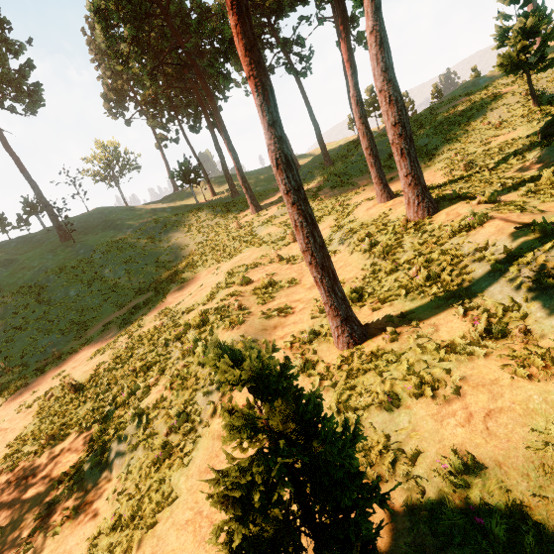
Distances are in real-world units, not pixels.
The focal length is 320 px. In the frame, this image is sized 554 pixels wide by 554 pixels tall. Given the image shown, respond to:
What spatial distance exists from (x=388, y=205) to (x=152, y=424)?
13.0m

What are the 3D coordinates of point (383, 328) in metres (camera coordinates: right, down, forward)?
(2.65, 1.28, 8.03)

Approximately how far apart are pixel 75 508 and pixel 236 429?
8.60 m

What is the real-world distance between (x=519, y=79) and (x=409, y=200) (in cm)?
2044

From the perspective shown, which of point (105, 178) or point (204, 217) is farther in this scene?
point (105, 178)

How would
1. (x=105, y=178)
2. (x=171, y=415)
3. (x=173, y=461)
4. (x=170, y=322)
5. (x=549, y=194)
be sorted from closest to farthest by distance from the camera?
1. (x=173, y=461)
2. (x=171, y=415)
3. (x=549, y=194)
4. (x=170, y=322)
5. (x=105, y=178)

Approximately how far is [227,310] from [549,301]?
9.45 m

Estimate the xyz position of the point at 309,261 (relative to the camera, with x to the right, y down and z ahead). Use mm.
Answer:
(765, -384, 7482)

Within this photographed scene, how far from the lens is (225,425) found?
108 inches

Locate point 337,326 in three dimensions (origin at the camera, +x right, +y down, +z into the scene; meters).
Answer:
(1.50, 1.22, 7.94)

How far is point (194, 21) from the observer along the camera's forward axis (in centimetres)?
2243

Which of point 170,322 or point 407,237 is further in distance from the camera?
point 170,322

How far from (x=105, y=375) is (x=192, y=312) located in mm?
4854

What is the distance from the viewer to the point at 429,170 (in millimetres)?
18952

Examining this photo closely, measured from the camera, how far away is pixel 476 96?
81.9 ft

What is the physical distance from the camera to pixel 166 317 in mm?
17007

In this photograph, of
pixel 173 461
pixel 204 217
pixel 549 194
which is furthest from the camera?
pixel 204 217

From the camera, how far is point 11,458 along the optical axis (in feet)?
40.7

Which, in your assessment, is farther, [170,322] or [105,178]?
[105,178]

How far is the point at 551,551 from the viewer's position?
3.46 m

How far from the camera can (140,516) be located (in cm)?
666

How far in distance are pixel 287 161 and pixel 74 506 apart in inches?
399

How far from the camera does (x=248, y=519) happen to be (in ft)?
9.21
